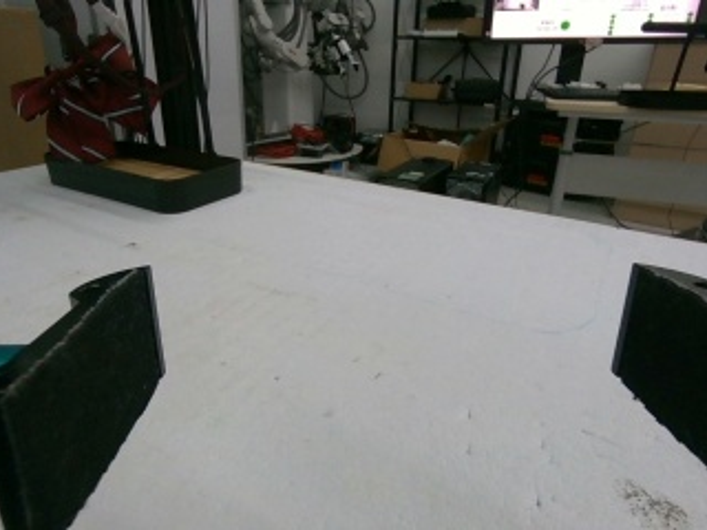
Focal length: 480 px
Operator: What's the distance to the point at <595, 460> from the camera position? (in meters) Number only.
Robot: 0.175
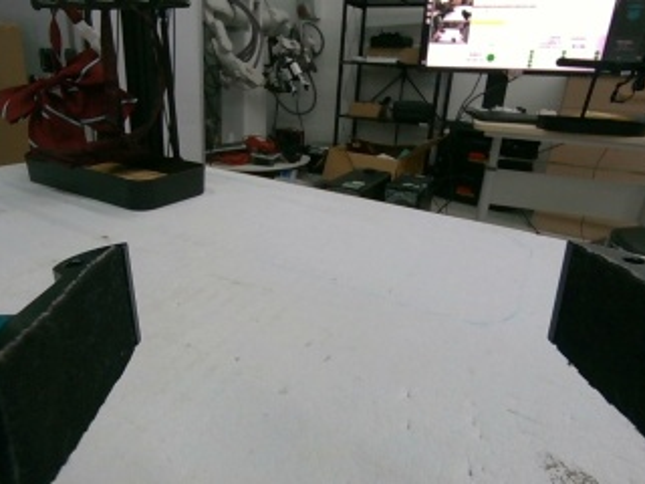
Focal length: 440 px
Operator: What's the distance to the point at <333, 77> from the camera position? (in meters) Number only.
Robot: 3.291
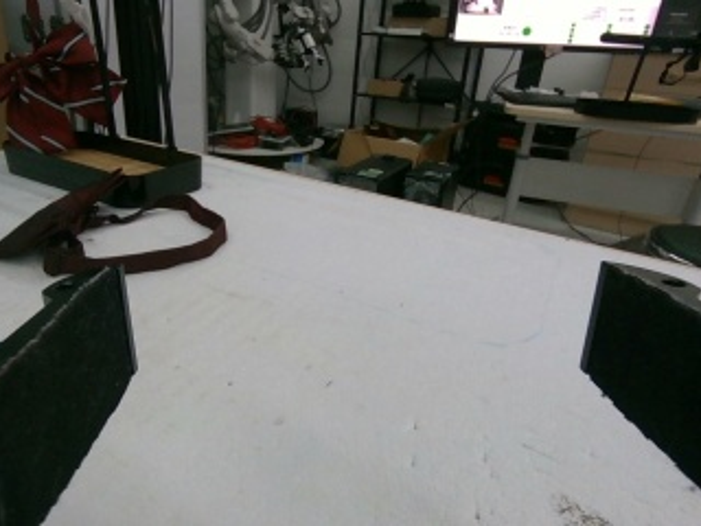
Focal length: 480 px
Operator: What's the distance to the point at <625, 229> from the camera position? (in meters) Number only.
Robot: 2.400
